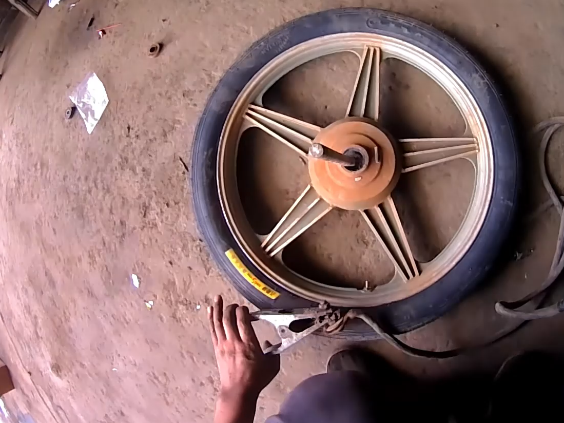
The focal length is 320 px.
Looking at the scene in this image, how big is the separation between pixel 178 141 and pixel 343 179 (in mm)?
374

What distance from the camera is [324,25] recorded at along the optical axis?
1.612 ft

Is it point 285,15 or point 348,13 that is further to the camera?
point 285,15

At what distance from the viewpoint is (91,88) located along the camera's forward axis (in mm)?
710

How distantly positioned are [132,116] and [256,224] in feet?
1.354

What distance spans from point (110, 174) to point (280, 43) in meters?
0.511

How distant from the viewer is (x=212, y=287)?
2.060 ft

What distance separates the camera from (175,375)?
2.197 feet

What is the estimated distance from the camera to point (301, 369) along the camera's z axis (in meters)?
0.590

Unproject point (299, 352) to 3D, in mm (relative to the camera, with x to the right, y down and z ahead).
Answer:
(26, 282, 588)

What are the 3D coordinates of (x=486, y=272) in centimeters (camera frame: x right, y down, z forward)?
(32.9, 10.6, 43.3)

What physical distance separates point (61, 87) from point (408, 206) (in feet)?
3.478

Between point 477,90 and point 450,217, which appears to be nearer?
point 477,90

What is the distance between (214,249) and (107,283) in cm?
39.6

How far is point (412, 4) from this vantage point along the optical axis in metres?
0.514

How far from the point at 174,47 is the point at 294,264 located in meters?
0.571

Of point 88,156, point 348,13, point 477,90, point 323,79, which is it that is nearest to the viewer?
point 477,90

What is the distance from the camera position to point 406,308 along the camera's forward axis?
18.42 inches

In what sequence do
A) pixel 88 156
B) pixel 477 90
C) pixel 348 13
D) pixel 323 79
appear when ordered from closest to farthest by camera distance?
pixel 477 90
pixel 348 13
pixel 323 79
pixel 88 156

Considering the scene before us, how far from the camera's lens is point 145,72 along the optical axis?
0.679 m

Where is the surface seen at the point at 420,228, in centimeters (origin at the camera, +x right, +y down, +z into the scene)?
(24.2, 3.3, 51.9)

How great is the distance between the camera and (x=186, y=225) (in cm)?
64.1
